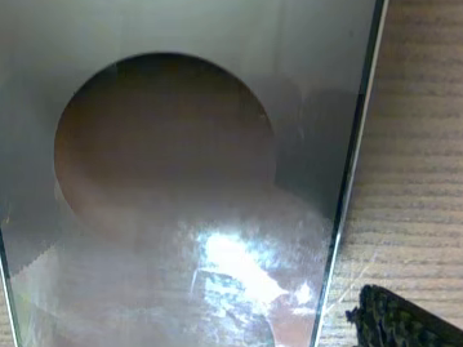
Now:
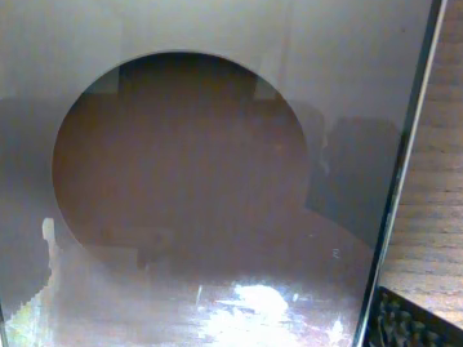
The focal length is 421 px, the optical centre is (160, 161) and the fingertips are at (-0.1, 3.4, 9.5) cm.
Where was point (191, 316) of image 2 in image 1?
[177, 283]
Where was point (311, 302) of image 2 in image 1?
[281, 268]
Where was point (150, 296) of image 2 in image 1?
[141, 266]
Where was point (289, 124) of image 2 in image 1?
[258, 117]
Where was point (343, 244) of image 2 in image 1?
[307, 216]
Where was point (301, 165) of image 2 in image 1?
[269, 154]
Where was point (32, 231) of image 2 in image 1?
[37, 209]
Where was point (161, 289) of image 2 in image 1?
[151, 260]
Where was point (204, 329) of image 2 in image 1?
[188, 294]
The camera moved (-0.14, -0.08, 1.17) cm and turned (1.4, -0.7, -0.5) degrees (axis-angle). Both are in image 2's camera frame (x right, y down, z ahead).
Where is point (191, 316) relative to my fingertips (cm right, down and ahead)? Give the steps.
Match in image 1: (177, 283)
Lens distortion: small
Without the rotation = (177, 283) rotated by (-1.4, 0.7, 0.5) degrees = (181, 294)
Shift in y = 294 - 316 = -22 px
Pixels from centre = 294 - 161 = 133 px
Depth = (focal length * move down - pixels from centre * move ahead) / shift = (421 * (-0.08) - 133 * 1.17) / (-22) = (-33.68 - 155.61) / (-22) = -189.29 / (-22) = 8.6 cm
Right of the camera = (x - centre x) * depth / focal length = (191 - 160) * 8.6 / 421 = 0.6 cm
Down from the camera = (y - centre y) * depth / focal length = (316 - 161) * 8.6 / 421 = 3.2 cm
Offset = (right, down, depth) - fingertips = (0.6, 3.2, 8.6) - (-0.1, 3.4, 9.5) = (0.7, -0.2, -0.9) cm
Between the fingers? yes
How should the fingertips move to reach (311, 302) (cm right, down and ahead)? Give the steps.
Match in image 1: (281, 268)
Lens distortion: small
Without the rotation = (281, 268) rotated by (-1.4, 0.7, 0.5) degrees = (286, 281)
Shift in x = 286 - 311 = -25 px
Pixels from centre = 286 - 160 = 126 px
Depth = (focal length * move right - pixels from centre * move ahead) / shift = (421 * (-0.14) - 126 * 1.17) / (-25) = (-58.94 - 147.42) / (-25) = -206.36 / (-25) = 8.3 cm
Right of the camera = (x - centre x) * depth / focal length = (311 - 160) * 8.3 / 421 = 3.0 cm
Down from the camera = (y - centre y) * depth / focal length = (302 - 161) * 8.3 / 421 = 2.8 cm
Offset = (right, down, depth) - fingertips = (3.0, 2.8, 8.3) - (-0.1, 3.4, 9.5) = (3.1, -0.6, -1.2) cm
Between the fingers? maybe
